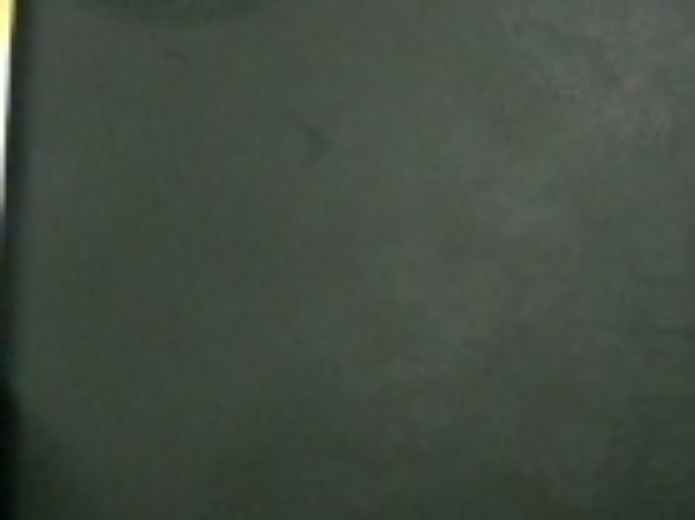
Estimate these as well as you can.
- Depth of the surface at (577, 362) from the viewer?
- 8.4 cm
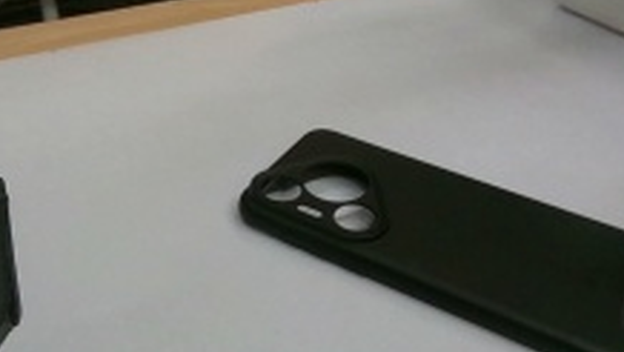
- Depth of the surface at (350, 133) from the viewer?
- 33.5 cm
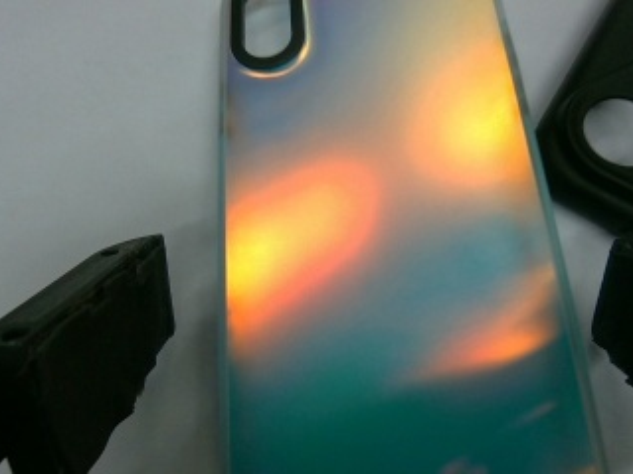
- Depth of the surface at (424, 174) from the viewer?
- 9.9 cm
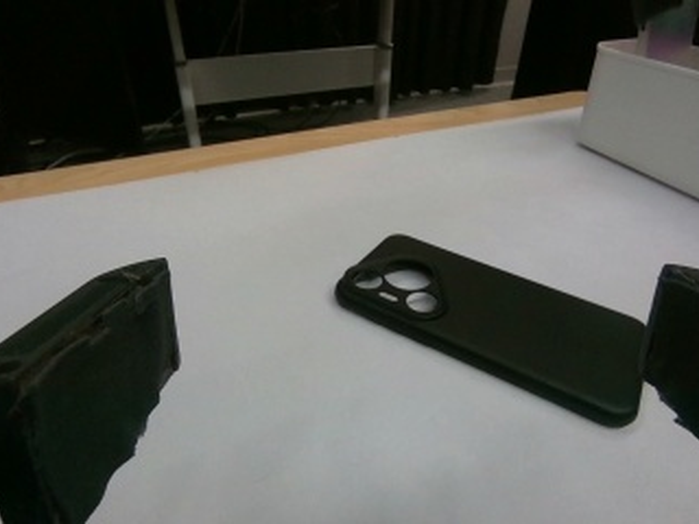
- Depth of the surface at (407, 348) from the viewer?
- 25.0 cm
